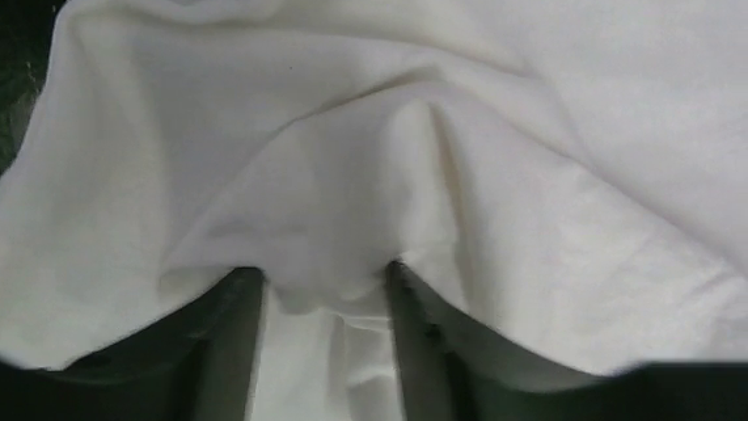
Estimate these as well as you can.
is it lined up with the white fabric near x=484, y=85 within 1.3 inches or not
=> no
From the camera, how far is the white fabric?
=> Maybe 5.8 inches.
